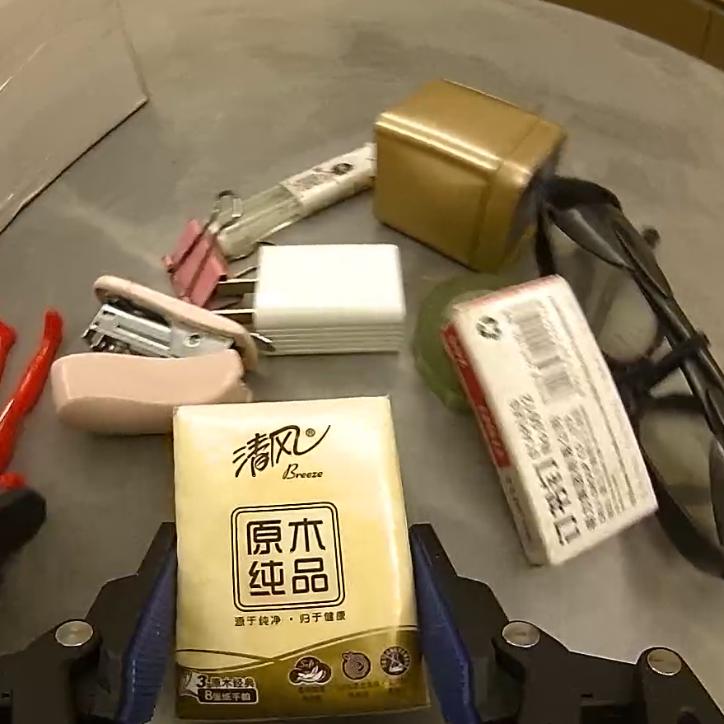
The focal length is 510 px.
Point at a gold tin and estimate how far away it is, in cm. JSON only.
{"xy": [464, 164], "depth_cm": 11.9}
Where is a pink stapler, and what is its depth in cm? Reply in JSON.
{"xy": [151, 370], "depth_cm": 12.5}
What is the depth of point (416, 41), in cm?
24.4
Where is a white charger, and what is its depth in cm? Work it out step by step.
Pixel: (332, 300)
Edges: (251, 300), (403, 298)
Span in pixels = √((403 - 251)² + (300 - 298)²) = 152 px
Real span ≈ 4.0 cm
Distance = focal length × real span / span in pixels = 510 × 4.0 / 152 = 13.4 cm
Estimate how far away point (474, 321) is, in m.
0.108
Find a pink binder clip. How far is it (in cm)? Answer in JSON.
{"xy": [200, 263], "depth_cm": 15.3}
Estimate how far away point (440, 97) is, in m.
0.128
